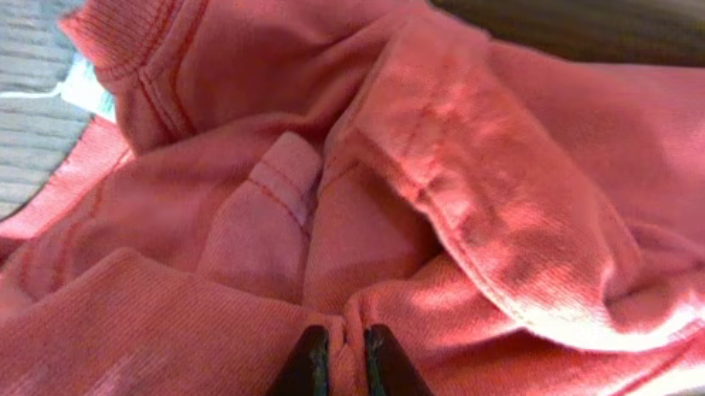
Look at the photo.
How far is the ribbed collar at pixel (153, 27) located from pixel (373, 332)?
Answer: About 9.1 cm apart.
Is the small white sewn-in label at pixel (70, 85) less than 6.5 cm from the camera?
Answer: Nope.
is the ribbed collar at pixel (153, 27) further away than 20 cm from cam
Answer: Nope.
